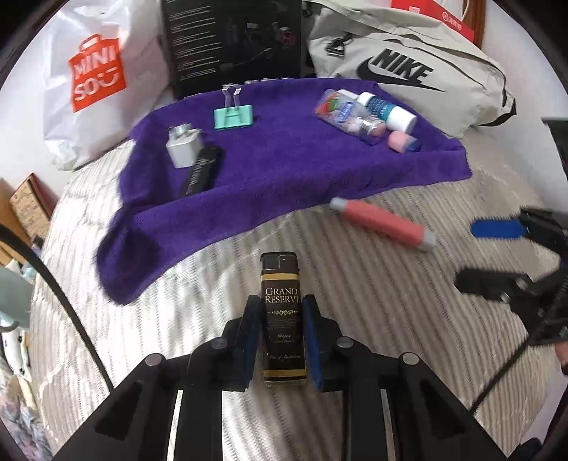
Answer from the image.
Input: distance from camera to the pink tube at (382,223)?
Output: roughly 14.3 cm
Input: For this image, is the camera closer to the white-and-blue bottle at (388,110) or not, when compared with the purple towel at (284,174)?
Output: no
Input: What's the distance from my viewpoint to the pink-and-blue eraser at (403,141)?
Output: roughly 18.3 cm
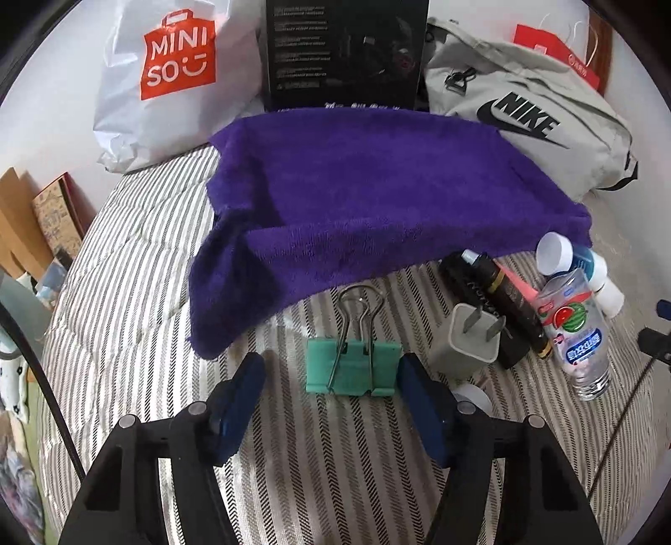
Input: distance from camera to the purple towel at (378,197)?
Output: roughly 18.9 cm
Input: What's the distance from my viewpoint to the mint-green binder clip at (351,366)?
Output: roughly 11.0 cm
